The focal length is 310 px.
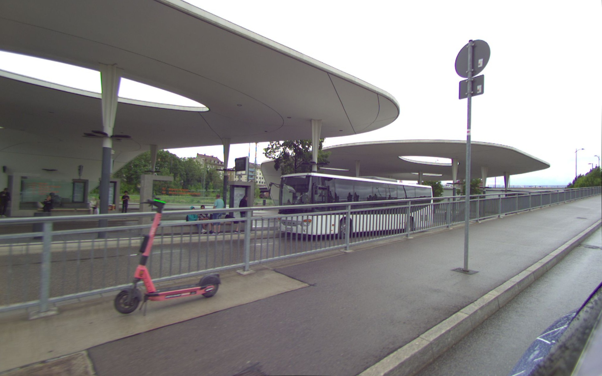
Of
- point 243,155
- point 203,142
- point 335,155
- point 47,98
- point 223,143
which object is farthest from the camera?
point 335,155

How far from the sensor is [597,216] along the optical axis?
13.2 meters

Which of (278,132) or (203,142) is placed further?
(203,142)

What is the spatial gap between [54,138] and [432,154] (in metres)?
38.5

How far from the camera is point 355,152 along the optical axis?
34961 mm

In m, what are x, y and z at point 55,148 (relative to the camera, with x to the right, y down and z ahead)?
(-27.70, -3.92, 35.64)

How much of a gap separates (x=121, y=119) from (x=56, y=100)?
386 cm

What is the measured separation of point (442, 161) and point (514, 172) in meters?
12.9

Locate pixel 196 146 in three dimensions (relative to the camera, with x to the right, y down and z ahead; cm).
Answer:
(-1078, -393, 3345)

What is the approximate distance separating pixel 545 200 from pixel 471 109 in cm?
1744

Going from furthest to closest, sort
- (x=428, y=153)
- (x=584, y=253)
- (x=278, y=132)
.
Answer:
1. (x=428, y=153)
2. (x=278, y=132)
3. (x=584, y=253)

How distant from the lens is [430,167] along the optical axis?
48308mm

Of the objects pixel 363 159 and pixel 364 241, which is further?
pixel 363 159

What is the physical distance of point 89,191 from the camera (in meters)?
38.3

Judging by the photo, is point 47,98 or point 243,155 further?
point 47,98

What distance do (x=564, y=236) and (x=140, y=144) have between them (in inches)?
1363

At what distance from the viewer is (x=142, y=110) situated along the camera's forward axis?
21.0m

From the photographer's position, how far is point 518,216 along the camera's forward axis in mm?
12864

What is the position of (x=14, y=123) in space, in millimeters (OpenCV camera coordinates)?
(-22049, -4579, 24265)

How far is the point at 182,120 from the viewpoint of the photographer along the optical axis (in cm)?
2269

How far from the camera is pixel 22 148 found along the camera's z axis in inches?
1339

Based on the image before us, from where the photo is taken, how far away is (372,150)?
33.5m

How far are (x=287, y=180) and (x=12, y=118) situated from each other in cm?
2197
